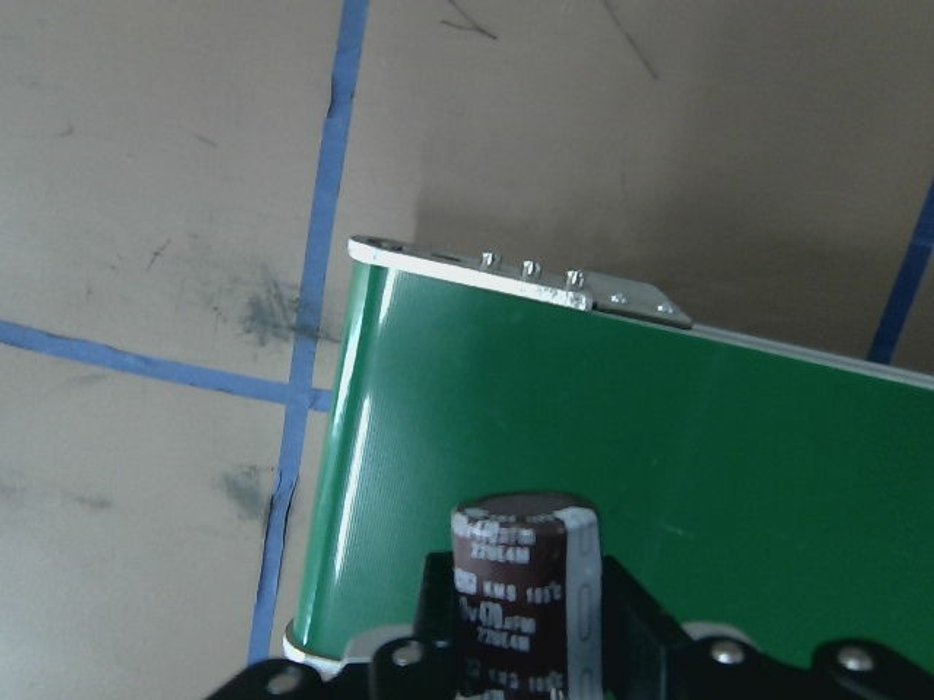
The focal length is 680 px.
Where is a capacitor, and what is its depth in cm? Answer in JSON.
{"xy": [527, 547], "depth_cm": 13.1}
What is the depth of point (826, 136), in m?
0.27
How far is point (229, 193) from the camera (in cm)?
28.7
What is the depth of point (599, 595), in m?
0.14
